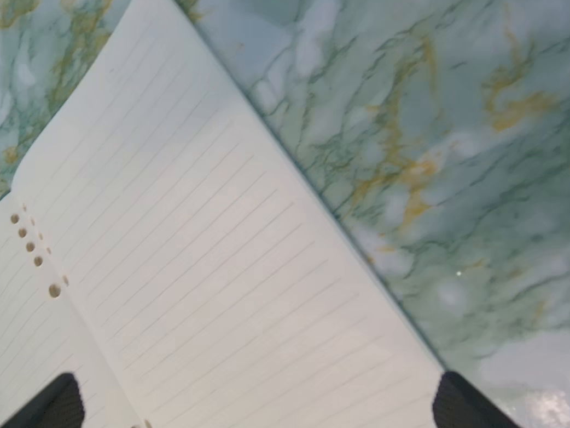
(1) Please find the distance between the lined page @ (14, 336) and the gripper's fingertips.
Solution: 20.1 cm.
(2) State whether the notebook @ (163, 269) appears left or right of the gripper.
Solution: Left.
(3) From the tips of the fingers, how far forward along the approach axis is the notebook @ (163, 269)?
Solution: 7.8 cm.
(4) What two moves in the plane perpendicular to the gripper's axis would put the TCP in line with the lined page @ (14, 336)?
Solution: Left 14.5 cm, down 9.4 cm.
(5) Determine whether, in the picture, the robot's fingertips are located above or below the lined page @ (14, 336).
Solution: Below.
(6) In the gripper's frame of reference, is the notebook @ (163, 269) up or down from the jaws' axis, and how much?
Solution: Down 2.5 cm.
